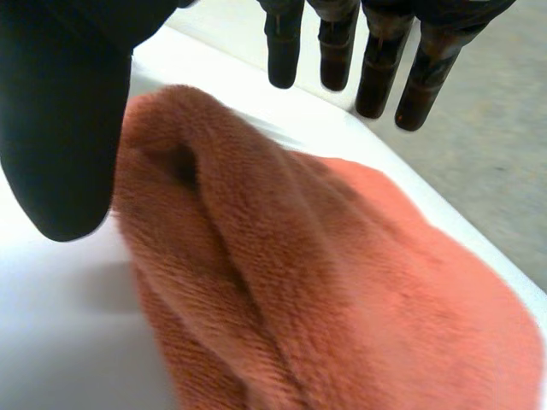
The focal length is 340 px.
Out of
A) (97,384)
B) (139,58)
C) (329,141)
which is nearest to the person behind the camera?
(97,384)

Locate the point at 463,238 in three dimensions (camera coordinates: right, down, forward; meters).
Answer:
(0.279, 0.053, 0.483)

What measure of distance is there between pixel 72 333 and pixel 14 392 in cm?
2.2

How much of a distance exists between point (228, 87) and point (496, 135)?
0.48 meters

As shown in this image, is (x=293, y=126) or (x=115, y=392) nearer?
(x=115, y=392)

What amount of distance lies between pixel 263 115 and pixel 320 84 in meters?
0.39

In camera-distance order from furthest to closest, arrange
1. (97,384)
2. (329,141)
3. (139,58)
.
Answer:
(329,141) → (139,58) → (97,384)

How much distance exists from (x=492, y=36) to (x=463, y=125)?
0.547 feet

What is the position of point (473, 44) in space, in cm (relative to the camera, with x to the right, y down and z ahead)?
(39.0, -30.2, 63.9)

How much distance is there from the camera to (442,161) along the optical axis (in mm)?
657

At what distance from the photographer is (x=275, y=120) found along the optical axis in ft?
1.38

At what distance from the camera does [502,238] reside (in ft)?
1.84

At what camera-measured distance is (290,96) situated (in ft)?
1.90

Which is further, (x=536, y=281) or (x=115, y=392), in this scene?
(x=536, y=281)

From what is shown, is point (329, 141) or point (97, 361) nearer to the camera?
point (97, 361)

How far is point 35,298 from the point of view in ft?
0.39

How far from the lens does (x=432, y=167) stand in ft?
2.20

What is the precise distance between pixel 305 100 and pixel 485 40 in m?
0.35

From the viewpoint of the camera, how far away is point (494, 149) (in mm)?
590

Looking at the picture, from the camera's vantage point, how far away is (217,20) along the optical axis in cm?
54.1

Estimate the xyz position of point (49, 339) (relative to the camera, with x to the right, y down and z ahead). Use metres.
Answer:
(-0.074, 0.046, 0.111)

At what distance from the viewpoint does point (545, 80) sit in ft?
1.79

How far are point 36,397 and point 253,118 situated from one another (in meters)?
0.32
